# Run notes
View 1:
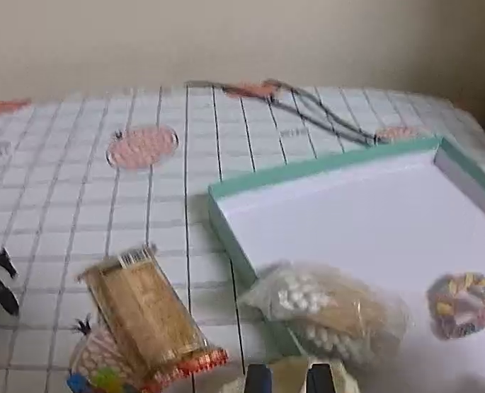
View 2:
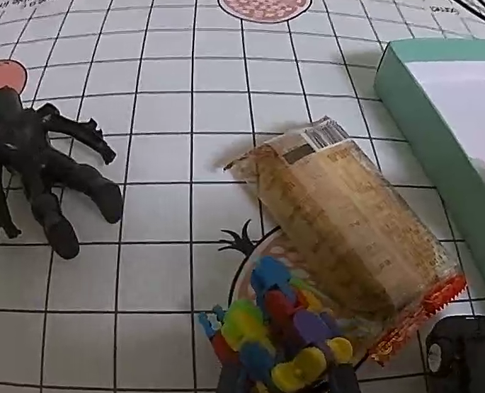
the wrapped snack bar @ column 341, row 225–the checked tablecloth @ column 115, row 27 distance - 19.3 centimeters.
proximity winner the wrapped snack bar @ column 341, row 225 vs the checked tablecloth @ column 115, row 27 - The wrapped snack bar.
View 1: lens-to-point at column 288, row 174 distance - 33.3 centimeters.
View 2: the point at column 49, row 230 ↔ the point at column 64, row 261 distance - 2.0 centimeters.
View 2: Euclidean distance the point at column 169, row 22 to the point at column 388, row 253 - 19.5 centimeters.
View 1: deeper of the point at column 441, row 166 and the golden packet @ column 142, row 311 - The point at column 441, row 166.
